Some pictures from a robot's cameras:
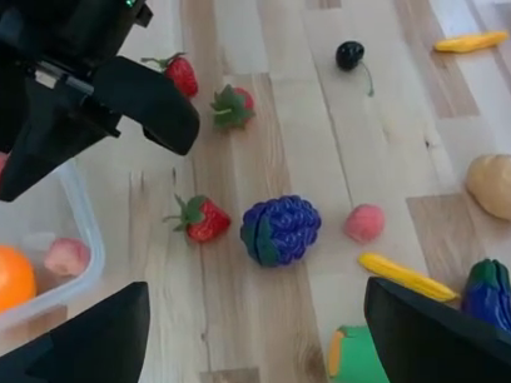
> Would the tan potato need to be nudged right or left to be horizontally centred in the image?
left
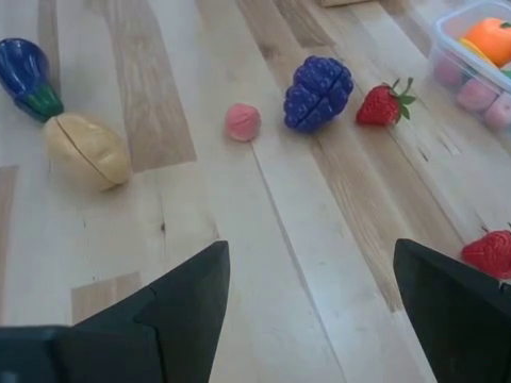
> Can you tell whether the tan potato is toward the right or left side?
left
